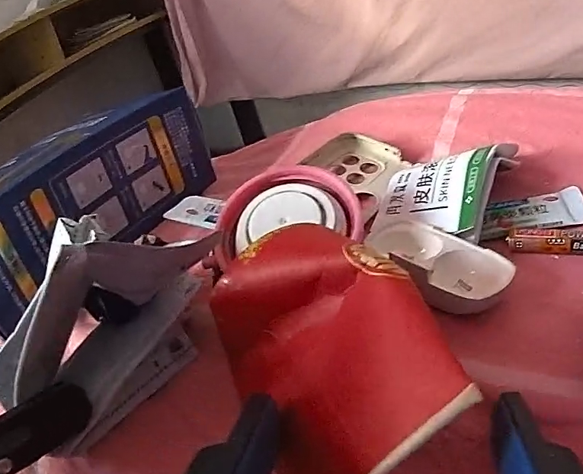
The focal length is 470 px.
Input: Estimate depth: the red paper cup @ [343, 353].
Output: 10.9 cm
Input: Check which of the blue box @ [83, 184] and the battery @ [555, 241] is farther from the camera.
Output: the blue box
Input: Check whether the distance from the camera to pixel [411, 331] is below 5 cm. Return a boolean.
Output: false
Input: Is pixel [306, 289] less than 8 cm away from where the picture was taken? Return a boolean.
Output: false
